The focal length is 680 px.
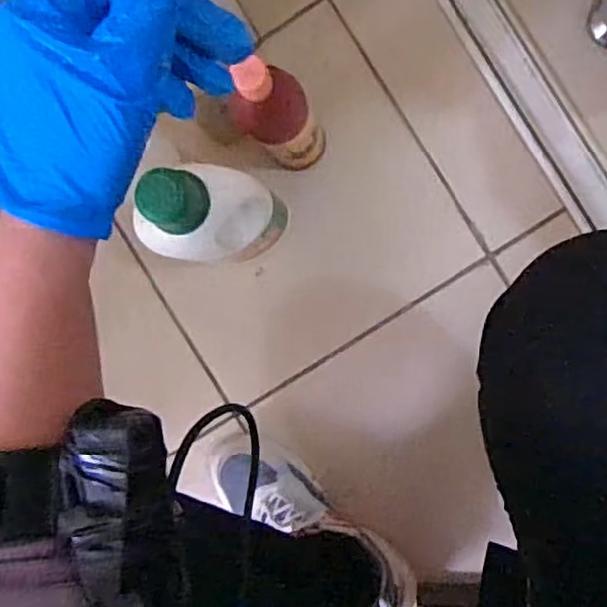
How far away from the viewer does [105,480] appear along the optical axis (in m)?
0.269

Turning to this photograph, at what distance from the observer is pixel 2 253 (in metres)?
0.288

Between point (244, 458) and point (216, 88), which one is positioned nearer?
point (216, 88)

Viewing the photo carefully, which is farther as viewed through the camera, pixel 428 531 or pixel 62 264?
pixel 428 531

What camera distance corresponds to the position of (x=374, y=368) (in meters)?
0.766

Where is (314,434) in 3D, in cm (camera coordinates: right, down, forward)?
(1.3, 15.0, 77.6)

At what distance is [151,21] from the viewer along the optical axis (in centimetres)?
25.0

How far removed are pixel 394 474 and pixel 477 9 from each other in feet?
1.711

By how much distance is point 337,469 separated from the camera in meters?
0.773

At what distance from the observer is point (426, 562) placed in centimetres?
74.9

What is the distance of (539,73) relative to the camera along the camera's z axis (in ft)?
2.395

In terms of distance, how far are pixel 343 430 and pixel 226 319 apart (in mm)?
186

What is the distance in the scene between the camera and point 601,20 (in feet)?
2.335

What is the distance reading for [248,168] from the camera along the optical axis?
0.743m

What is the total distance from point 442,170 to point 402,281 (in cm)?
12.9

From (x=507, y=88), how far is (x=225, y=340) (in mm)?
421

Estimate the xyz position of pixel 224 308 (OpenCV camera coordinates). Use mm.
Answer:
(-90, 6, 793)

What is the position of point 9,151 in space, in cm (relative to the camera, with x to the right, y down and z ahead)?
(-11.6, -6.0, 28.0)

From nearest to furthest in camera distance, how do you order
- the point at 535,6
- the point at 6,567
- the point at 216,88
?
the point at 6,567 < the point at 216,88 < the point at 535,6

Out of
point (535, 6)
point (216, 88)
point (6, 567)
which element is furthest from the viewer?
point (535, 6)

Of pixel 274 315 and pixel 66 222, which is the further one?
pixel 274 315

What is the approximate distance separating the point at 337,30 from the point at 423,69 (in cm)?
10.5

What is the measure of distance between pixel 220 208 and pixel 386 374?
0.292 metres
